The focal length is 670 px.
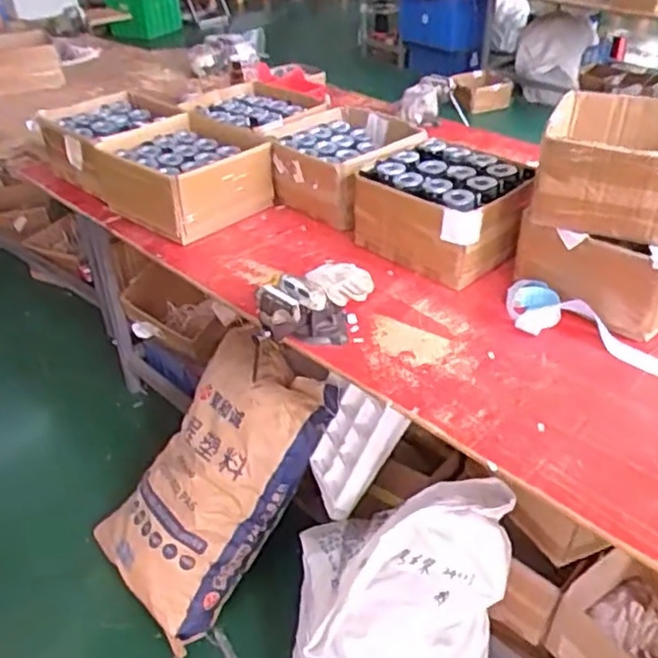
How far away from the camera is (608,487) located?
3.203 ft

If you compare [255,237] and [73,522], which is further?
[73,522]

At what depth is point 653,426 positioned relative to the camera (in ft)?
3.586

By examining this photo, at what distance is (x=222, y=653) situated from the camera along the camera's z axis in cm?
153.4

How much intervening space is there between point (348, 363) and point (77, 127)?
1.035 metres

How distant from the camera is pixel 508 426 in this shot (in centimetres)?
109.7

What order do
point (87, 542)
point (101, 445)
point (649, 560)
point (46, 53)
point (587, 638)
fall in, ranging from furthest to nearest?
1. point (46, 53)
2. point (101, 445)
3. point (87, 542)
4. point (587, 638)
5. point (649, 560)

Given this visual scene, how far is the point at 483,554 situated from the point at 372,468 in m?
0.278

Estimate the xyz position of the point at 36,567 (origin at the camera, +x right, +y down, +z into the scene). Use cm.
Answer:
(-75.6, 61.7, 174.1)

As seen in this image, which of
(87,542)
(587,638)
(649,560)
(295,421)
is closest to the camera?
(649,560)

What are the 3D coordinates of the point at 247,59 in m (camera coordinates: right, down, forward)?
(-0.250, -0.832, 2.080)

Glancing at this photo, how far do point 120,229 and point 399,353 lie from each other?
809mm

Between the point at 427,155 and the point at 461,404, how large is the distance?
0.672 meters

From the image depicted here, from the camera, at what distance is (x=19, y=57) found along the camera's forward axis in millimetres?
2557

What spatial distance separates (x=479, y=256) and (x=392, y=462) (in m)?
0.524

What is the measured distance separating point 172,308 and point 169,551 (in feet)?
2.830

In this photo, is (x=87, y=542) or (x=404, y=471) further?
(x=87, y=542)

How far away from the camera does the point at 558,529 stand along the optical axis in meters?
1.301

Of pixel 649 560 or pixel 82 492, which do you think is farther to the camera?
pixel 82 492

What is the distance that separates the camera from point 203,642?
1.550 m

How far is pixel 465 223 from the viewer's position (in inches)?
54.04

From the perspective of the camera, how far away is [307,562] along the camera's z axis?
1409 mm

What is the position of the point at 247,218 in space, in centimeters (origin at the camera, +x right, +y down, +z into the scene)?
(-20.4, -27.8, 169.3)
